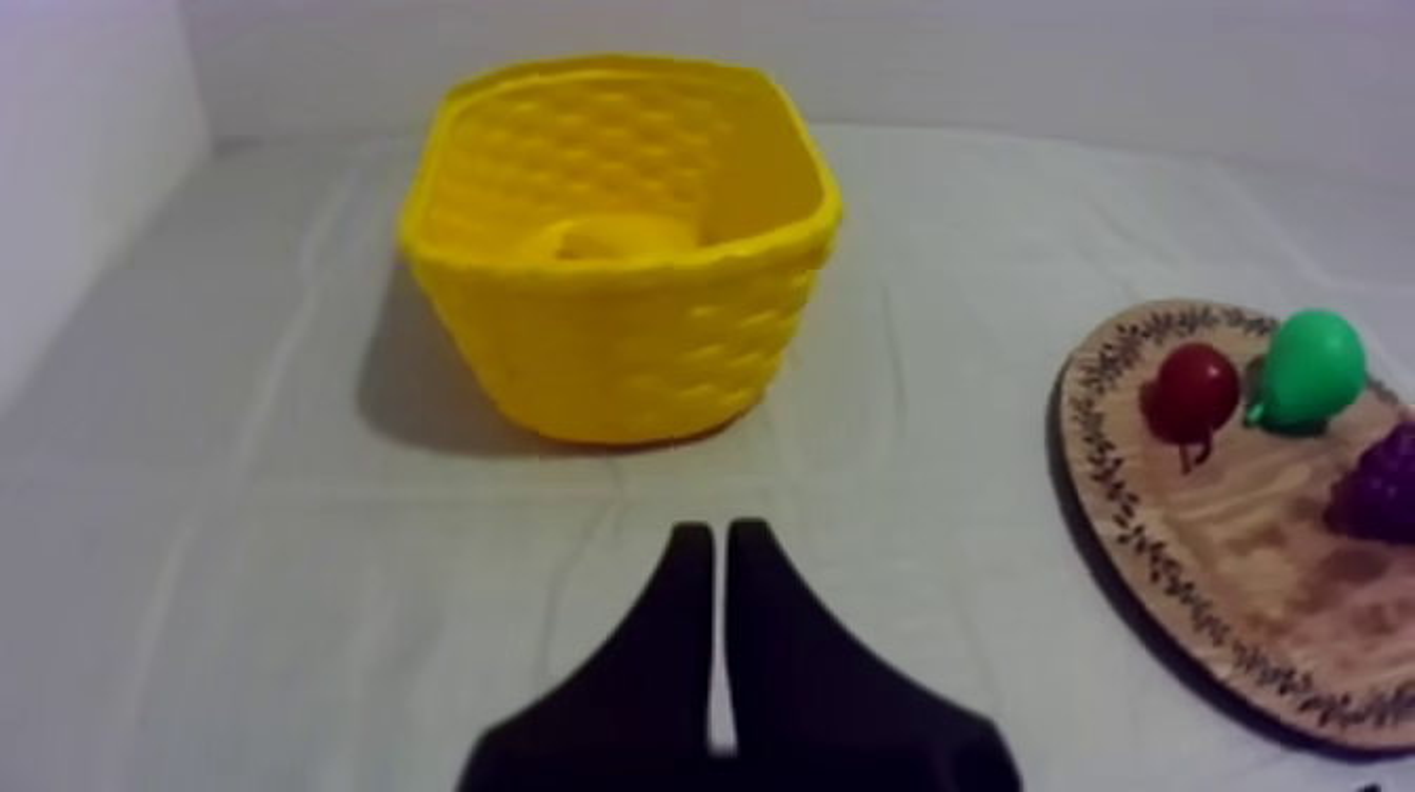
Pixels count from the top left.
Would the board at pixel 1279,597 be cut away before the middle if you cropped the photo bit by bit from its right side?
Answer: yes
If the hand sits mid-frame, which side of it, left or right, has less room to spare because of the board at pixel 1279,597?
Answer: right
